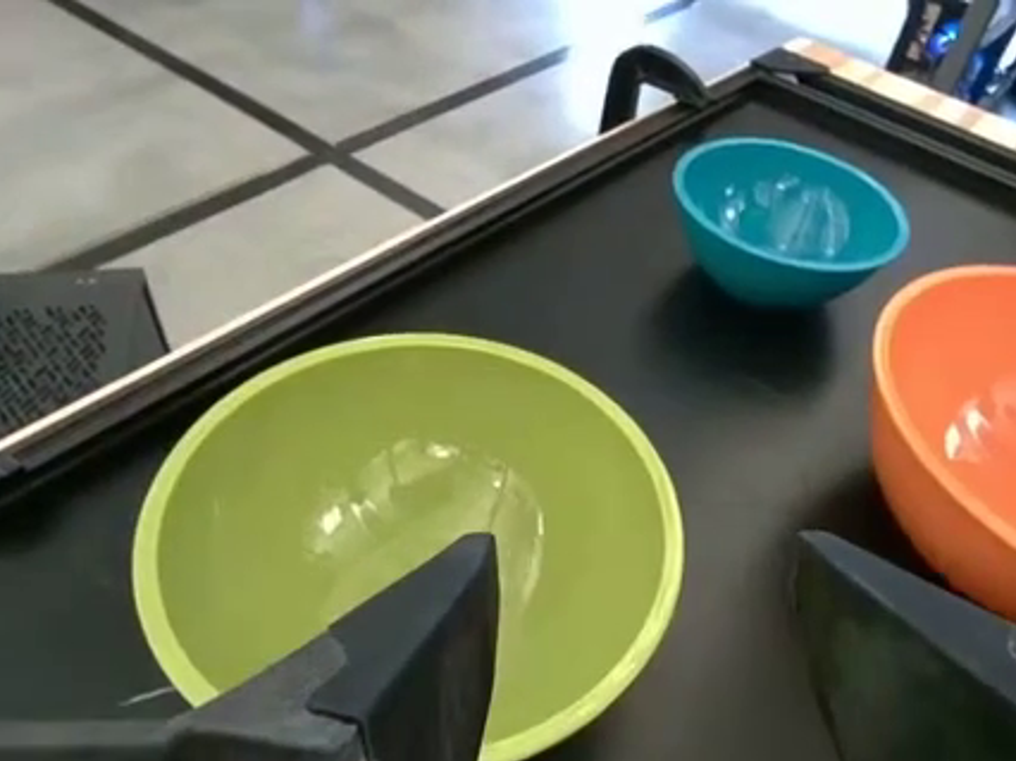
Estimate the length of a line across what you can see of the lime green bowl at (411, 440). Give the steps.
Actual size ~ 19.2 cm
Edges: (155, 481), (676, 599)
Size in pixels = sqrt((676 - 155)**2 + (599 - 481)**2) = 534 px
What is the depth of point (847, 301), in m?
0.56
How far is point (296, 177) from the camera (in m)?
2.35
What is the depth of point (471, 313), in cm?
50.1
